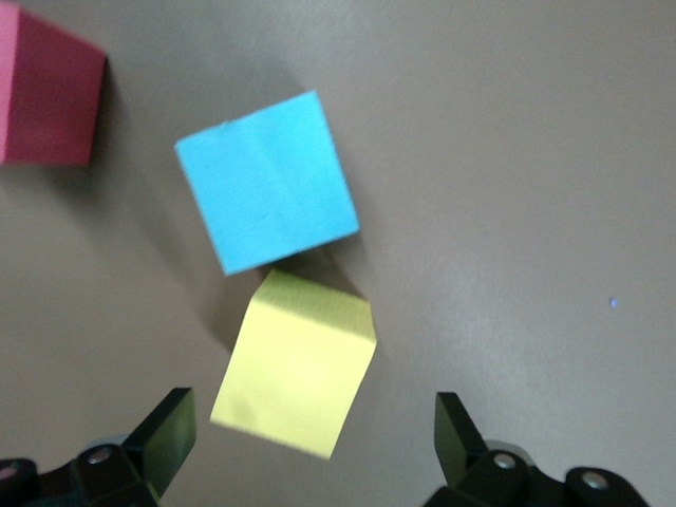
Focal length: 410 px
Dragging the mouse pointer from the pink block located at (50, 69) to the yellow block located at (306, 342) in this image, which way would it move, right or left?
right
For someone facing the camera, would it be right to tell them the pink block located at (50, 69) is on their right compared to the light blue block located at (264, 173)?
yes
